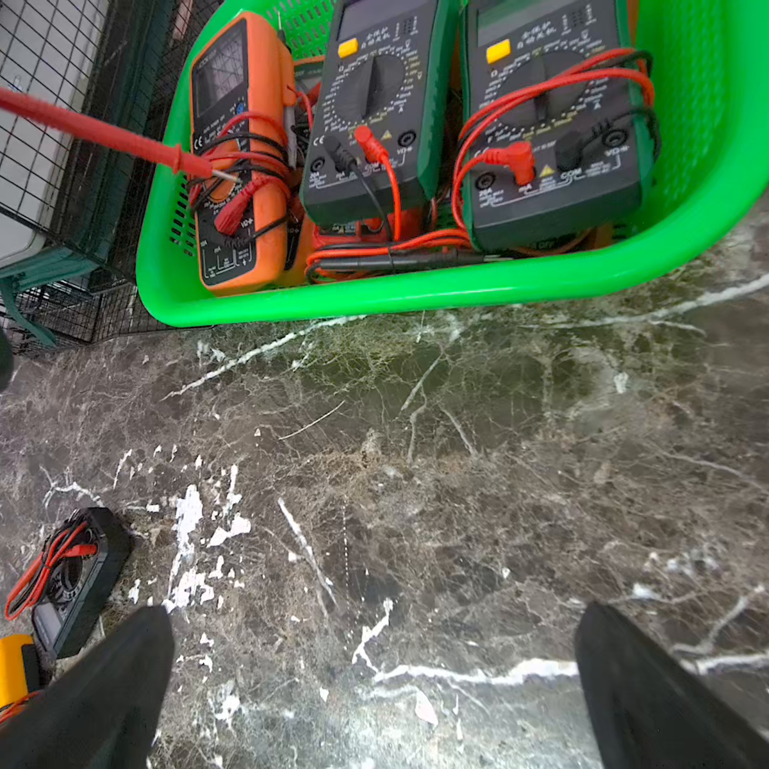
Prompt: When the wrist drifts left in the image from above the orange multimeter at pixel 242,81, is it going toward or away from the black multimeter at pixel 391,38?
A. toward
B. away from
Response: B

Prompt: Sideways bump of the orange multimeter at pixel 242,81 with the gripper: leading edge is right or left, camera view?
A. right
B. left
Response: B

Prompt: When the green basket at pixel 725,46 is dragged toward the photo's centre, which side of it trails, right or left?
A. right
B. left
Response: A

